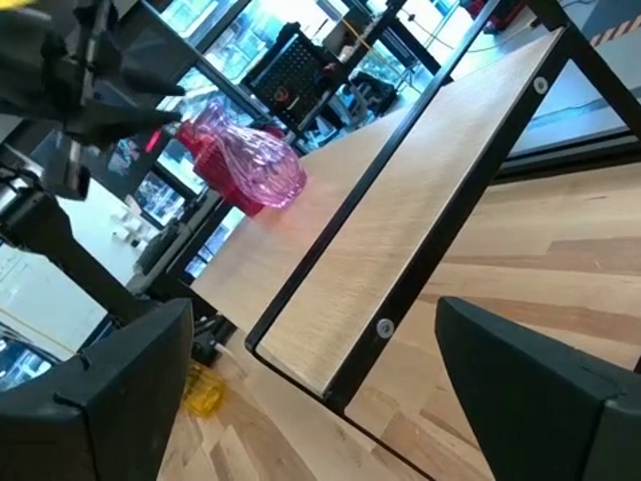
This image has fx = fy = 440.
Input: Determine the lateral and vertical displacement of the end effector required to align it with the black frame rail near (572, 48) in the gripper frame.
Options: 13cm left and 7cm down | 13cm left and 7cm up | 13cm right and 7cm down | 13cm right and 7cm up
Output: 13cm right and 7cm up
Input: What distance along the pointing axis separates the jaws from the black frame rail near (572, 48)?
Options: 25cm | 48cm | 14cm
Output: 14cm
